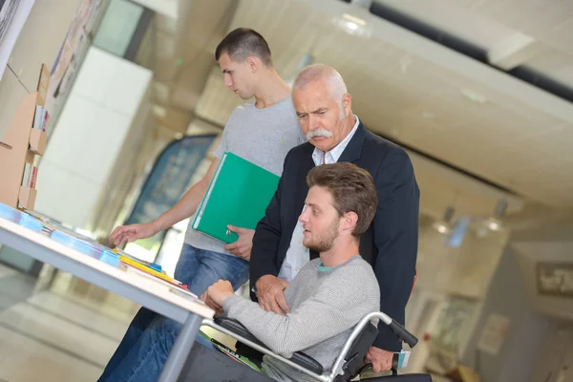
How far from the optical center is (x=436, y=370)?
14.9 metres

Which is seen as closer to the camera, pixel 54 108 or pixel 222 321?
pixel 222 321

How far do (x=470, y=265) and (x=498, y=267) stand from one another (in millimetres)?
1541

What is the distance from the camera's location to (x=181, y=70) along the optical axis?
973cm

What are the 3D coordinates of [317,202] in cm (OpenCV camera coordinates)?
(9, 3, 223)

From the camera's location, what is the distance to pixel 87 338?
5.33 m

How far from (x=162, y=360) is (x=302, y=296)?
1.53 ft

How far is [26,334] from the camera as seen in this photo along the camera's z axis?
14.9ft

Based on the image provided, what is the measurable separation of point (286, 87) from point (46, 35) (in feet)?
3.38

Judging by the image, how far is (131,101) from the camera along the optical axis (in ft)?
25.3

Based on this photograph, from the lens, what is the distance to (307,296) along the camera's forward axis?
2.27m

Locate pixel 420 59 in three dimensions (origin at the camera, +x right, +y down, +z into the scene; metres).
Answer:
(1.32, -1.29, 7.62)

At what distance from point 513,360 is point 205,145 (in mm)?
5836

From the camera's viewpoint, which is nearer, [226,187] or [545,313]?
[226,187]

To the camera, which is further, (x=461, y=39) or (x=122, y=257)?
(x=461, y=39)

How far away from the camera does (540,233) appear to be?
12258mm

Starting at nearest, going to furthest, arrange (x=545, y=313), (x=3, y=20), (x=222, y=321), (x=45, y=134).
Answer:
(x=222, y=321)
(x=3, y=20)
(x=45, y=134)
(x=545, y=313)

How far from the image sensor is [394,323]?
2.09 metres

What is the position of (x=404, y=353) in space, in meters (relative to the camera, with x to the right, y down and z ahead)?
(0.37, 0.51, 2.43)

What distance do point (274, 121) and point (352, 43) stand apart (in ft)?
16.5

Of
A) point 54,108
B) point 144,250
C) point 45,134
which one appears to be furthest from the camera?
point 144,250

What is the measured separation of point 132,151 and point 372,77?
11.2 feet

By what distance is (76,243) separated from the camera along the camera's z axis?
1799mm
